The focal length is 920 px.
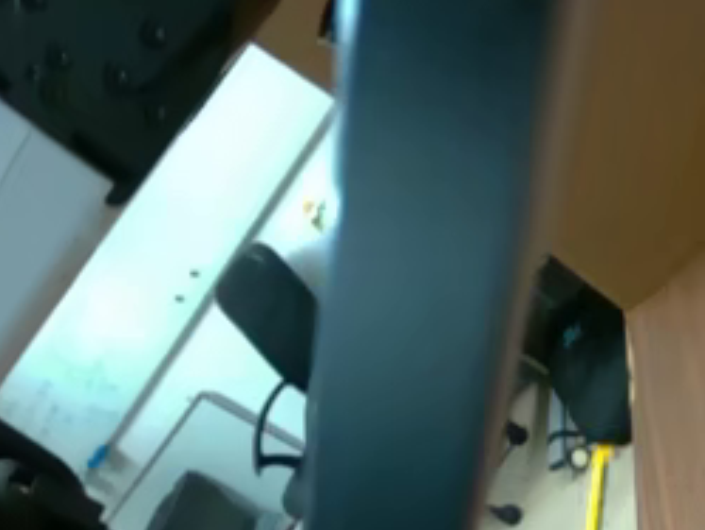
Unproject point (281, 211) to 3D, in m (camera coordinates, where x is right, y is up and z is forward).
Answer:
(-0.213, 0.156, 2.777)

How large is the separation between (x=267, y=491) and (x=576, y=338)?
1380 mm

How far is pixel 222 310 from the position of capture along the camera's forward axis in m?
2.790

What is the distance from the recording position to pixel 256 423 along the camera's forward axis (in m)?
3.207

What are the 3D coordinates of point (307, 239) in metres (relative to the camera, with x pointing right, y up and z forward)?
(-0.138, 0.072, 2.799)

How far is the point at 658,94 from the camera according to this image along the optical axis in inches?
29.07

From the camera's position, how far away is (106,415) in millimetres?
3272

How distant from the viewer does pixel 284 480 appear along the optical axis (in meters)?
3.187

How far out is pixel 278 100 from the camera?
2.645 m

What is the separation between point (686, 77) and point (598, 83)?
66 mm

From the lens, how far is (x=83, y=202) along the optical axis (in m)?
0.241

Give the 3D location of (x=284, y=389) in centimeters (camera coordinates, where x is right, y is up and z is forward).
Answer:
(-22.8, -42.0, 305.2)

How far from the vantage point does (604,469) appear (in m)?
2.197

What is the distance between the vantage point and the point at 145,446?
335.8 cm

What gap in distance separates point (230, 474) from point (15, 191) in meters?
3.228

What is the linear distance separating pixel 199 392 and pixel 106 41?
3.069 meters

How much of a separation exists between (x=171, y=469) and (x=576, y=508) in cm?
169.6

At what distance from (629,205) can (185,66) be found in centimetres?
63.7
